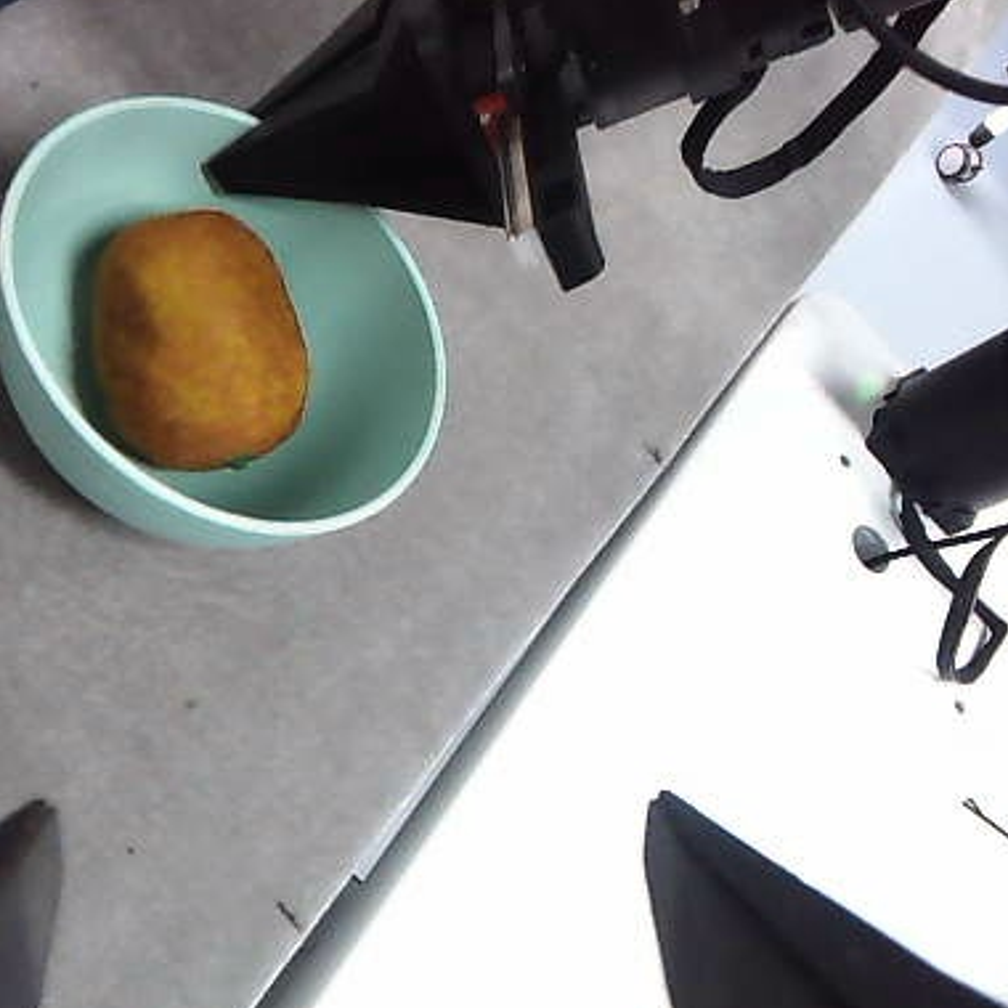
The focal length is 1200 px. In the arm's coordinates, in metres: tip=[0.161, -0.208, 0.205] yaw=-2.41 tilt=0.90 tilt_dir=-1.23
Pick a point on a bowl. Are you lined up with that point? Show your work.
Bowl: at (51, 409)
Going straight down, the gripper lands at: (6, 997)
Offset right in the image ≈ -0.017 m (as if seen from straight overhead; perspective puts the point's pixel right of the landing spot)
Offset up in the image ≈ 0.116 m
Image right, in the arm's axes = (cos(yaw), sin(yaw)) = (cos(-2.41), sin(-2.41)) = (-0.744, -0.668)
Image up, in the arm's axes = (-sin(yaw), cos(yaw)) = (0.668, -0.744)
Move = offset right × image right + offset up × image up = -0.017 × (-0.744, -0.668) + 0.116 × (0.668, -0.744) = (0.090, -0.075) m
New position = tip + move = (0.161, -0.208) + (0.090, -0.075) = (0.251, -0.283) m
Distance to move = √(0.090² + (-0.075)²) = 0.117 m
Lined up (within 0.02 m)? 0.117 ≥ 0.02, so no
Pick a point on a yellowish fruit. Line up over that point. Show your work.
Yellowish fruit: at (197, 340)
Going straight down, the gripper lands at: (6, 997)
Offset right in the image ≈ 0.018 m
Offset up in the image ≈ 0.149 m
Image right, in the arm's axes = (cos(yaw), sin(yaw)) = (cos(-2.41), sin(-2.41)) = (-0.744, -0.668)
Image up, in the arm's axes = (-sin(yaw), cos(yaw)) = (0.668, -0.744)
Move = offset right × image right + offset up × image up = 0.018 × (-0.744, -0.668) + 0.149 × (0.668, -0.744) = (0.086, -0.123) m
New position = tip + move = (0.161, -0.208) + (0.086, -0.123) = (0.247, -0.331) m
Distance to move = √(0.086² + (-0.123)²) = 0.150 m
Lined up before moving (within 0.02 m)? 0.150 ≥ 0.02, so no
